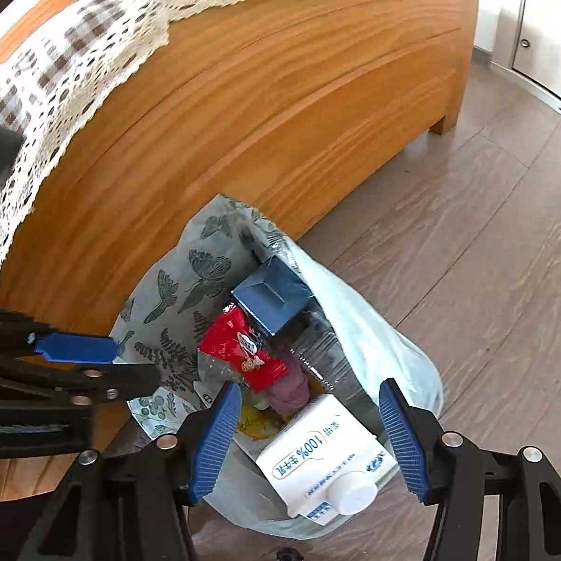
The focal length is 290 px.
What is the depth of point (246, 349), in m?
0.31
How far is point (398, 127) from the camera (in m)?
0.36
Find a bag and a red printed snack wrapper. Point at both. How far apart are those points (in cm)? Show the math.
Bag: pixel (160, 326), depth ≈ 28.2 cm
Red printed snack wrapper: pixel (231, 339), depth ≈ 30.7 cm
Offset across the image ≈ 7.6 cm
Depth offset = 30.7 - 28.2 = 2.5 cm
Total distance = √(offset across the image² + depth offset²) = √(7.6² + 2.5²) = 8.0 cm
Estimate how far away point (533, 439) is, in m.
0.33
